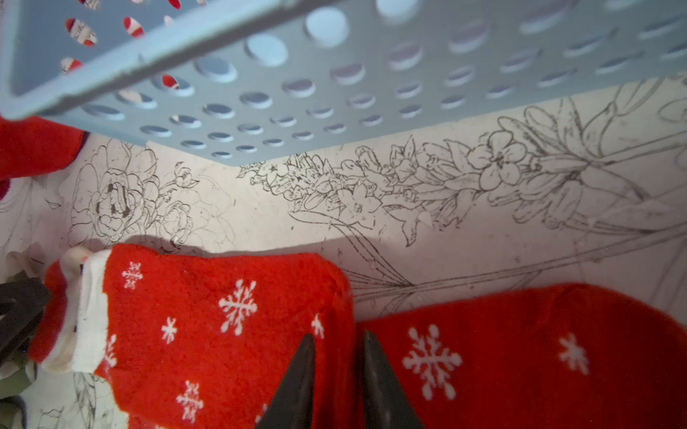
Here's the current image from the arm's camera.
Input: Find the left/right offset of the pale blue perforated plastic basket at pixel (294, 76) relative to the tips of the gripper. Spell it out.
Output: left by twelve millimetres
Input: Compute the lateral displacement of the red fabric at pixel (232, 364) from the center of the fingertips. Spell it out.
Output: left by fifty-one millimetres
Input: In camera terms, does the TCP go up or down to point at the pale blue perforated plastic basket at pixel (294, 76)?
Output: up
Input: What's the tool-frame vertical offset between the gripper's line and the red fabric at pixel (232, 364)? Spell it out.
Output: down by twenty-six millimetres
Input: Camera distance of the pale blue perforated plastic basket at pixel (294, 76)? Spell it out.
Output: sixty-five millimetres
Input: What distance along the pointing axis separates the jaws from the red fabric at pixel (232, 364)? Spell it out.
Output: eleven millimetres
